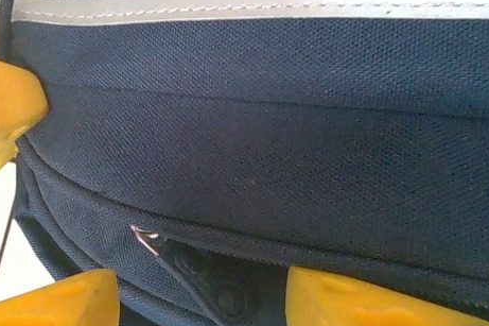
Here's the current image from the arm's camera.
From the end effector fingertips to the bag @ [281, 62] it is 5.3 cm.
